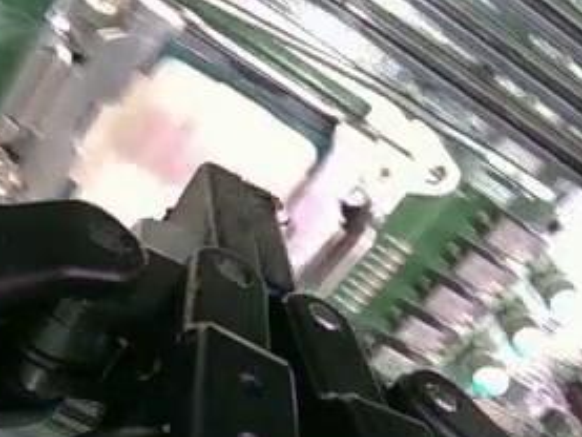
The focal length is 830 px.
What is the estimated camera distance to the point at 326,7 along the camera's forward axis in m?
0.172

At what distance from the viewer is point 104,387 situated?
11.0 cm

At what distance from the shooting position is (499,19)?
0.179 m

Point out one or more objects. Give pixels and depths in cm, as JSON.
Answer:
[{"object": "cpu", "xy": [175, 139], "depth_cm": 17.5}]

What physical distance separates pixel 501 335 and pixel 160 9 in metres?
0.118

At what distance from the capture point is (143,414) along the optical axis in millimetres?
97

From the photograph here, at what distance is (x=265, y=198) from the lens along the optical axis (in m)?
0.158

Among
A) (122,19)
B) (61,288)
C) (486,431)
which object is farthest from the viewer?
(122,19)

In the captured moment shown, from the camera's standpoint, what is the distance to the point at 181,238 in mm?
134

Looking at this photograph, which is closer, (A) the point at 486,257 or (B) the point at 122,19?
(B) the point at 122,19

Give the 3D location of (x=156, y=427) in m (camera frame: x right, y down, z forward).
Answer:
(-0.015, 0.023, 0.088)

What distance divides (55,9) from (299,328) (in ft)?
0.283

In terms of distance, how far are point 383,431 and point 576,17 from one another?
113 millimetres

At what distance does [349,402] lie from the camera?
0.102m

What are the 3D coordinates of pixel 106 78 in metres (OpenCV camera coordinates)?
(-0.038, -0.029, 0.168)

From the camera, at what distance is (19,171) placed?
0.577 ft

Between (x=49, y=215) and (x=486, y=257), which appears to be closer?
(x=49, y=215)

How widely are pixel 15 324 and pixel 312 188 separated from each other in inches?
3.74
